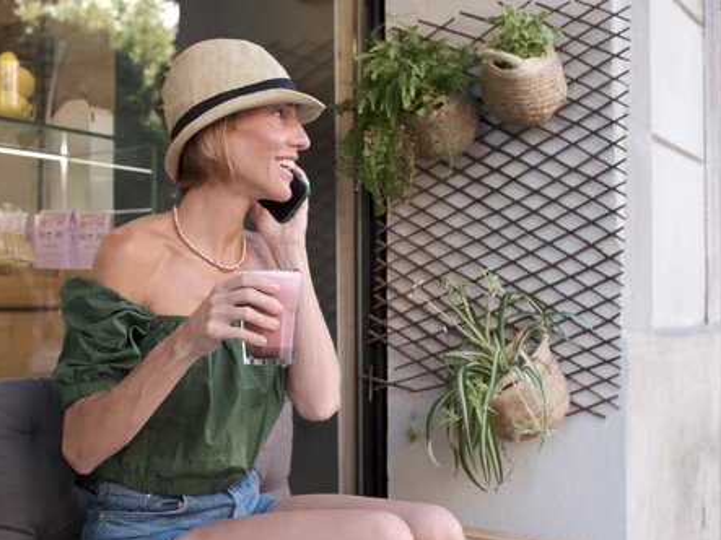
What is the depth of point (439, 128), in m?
3.021
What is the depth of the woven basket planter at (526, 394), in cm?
288.9
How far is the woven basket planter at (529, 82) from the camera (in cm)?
286.9
